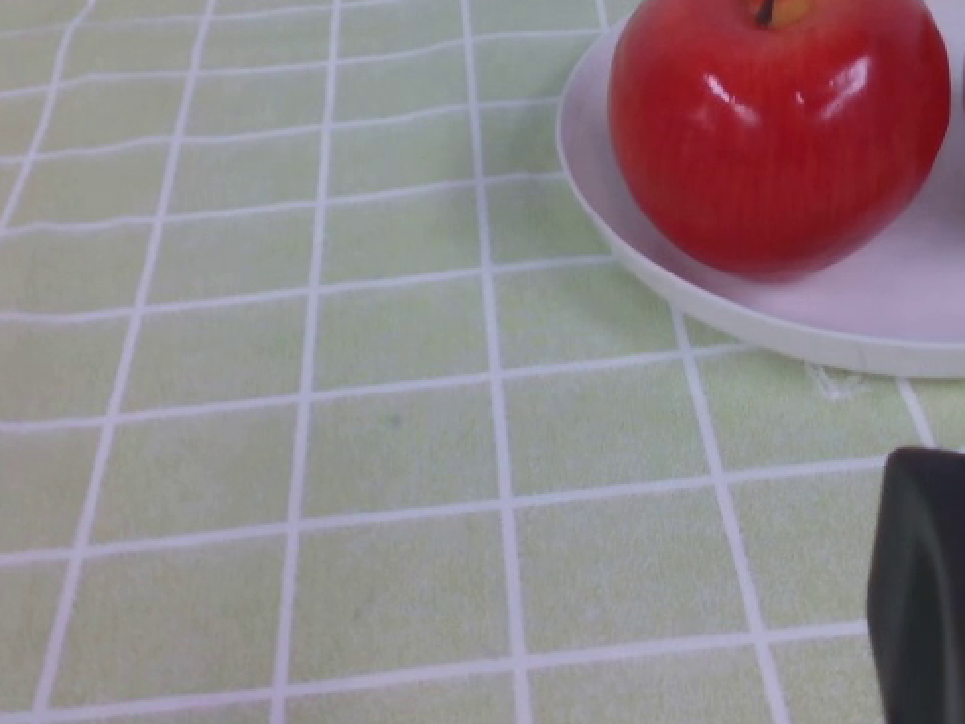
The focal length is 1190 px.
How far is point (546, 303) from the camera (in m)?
0.315
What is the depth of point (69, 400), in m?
0.307
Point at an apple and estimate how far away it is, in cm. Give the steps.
Position in the image: (776, 111)
Opposite edges: (630, 190), (928, 11)
Size in the image = √((928 − 630)² + (190 − 11)²) = 348 px
True size ≈ 8.0 cm
Distance = focal length × true size / size in the image = 1190 × 8.0 / 348 = 27.4 cm
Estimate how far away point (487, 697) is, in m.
0.234
